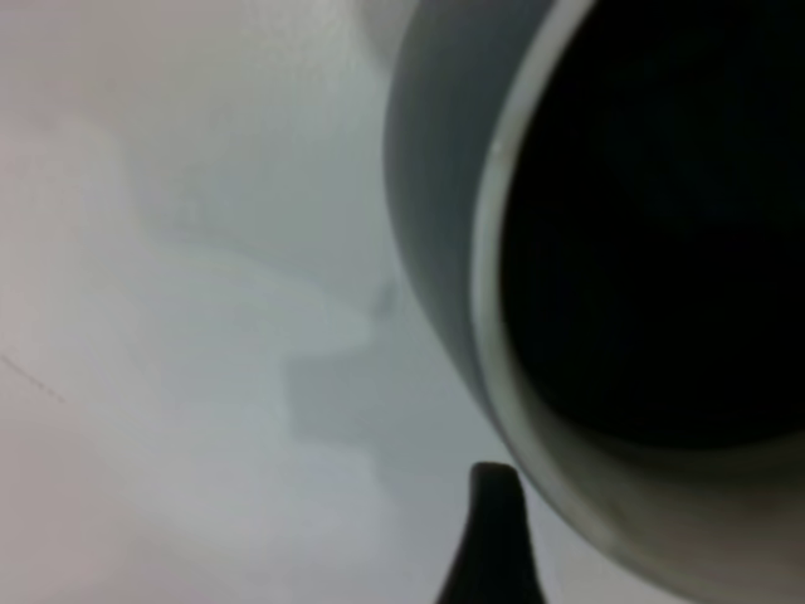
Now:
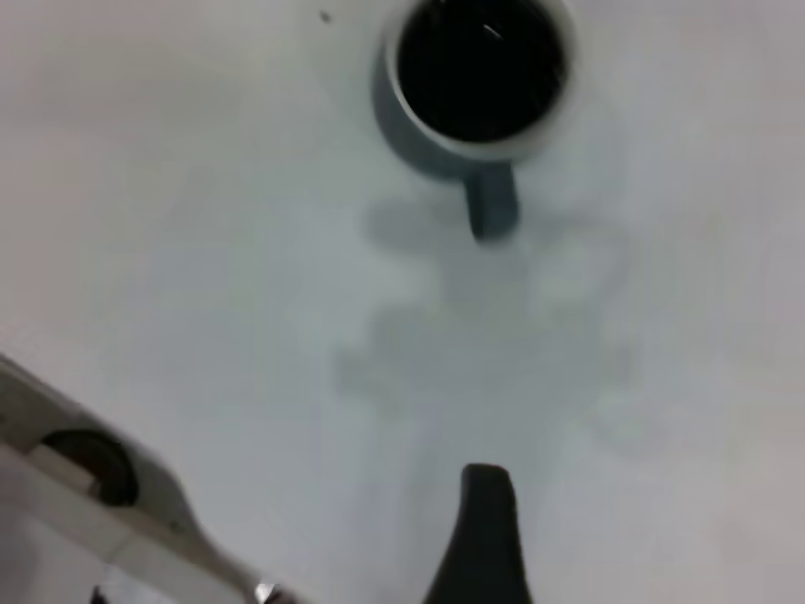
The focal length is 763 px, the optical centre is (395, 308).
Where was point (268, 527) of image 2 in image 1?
out of view
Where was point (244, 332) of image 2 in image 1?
out of view
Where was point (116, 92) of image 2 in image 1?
out of view
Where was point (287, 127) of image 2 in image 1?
out of view
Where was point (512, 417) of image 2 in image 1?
[220, 361]
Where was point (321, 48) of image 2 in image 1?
out of view
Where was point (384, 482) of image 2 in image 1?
out of view
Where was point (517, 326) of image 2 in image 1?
[293, 154]
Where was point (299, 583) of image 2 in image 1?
out of view
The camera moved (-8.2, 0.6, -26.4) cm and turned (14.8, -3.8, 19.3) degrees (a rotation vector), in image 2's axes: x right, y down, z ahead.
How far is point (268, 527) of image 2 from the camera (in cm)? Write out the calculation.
In image 1: out of view, so can't triangulate
Depth ≈ 43.2 cm
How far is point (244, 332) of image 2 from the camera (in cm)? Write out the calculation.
In image 1: out of view, so can't triangulate
Depth ≈ 42.1 cm
